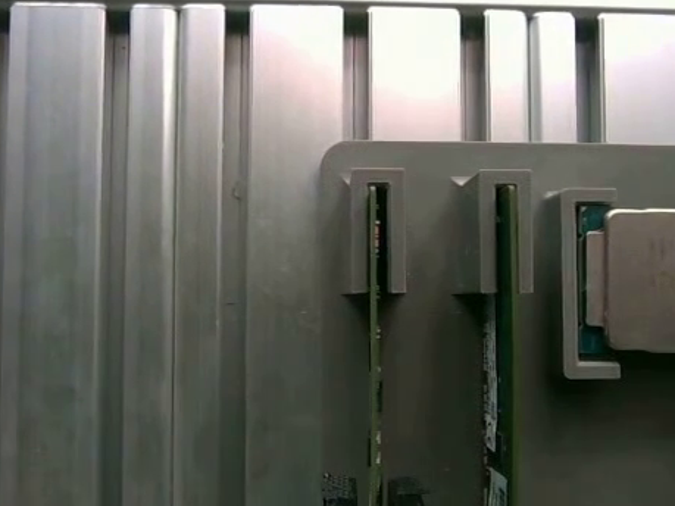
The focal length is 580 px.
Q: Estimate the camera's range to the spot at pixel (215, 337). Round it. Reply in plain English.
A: The camera is 19 centimetres from the spot at pixel (215, 337).
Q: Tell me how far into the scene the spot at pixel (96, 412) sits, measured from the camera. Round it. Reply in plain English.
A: It's about 19 centimetres away.
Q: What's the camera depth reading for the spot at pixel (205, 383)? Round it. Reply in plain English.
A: About 19 centimetres.
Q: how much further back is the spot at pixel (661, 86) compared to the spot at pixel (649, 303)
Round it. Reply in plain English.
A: About 3 centimetres further away.
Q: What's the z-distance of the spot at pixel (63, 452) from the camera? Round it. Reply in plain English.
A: I'd estimate 18 centimetres.
